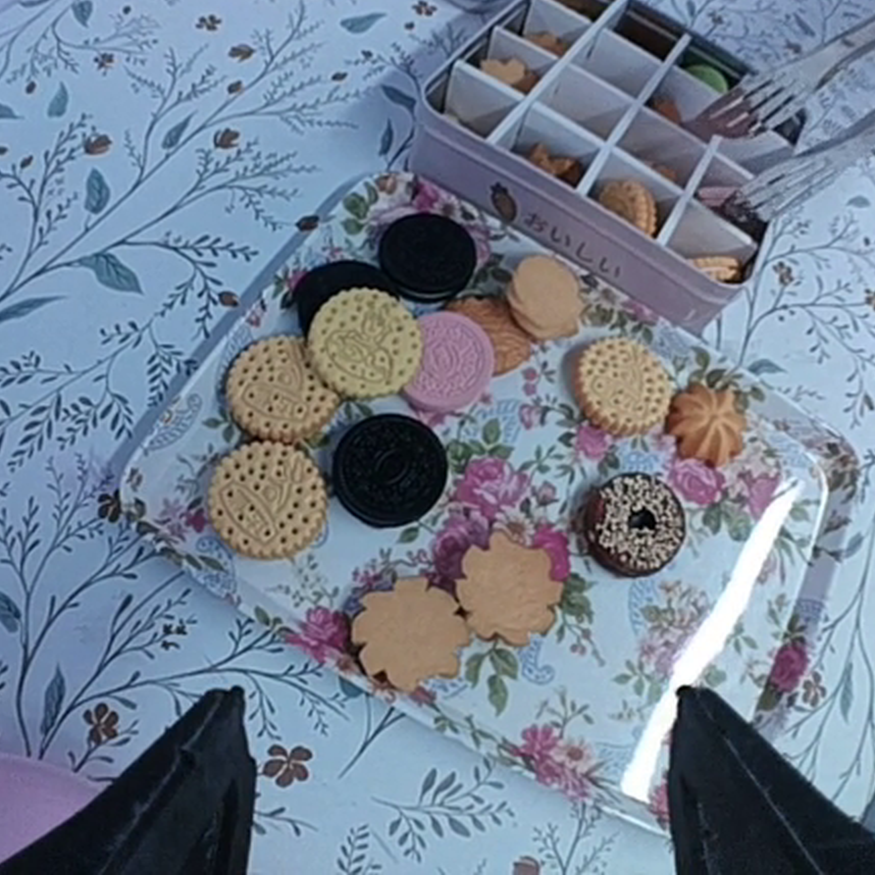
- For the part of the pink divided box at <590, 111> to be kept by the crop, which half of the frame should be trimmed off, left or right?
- left
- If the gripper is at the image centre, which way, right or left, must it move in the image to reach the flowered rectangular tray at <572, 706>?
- right
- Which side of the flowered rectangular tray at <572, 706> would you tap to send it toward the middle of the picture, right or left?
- right
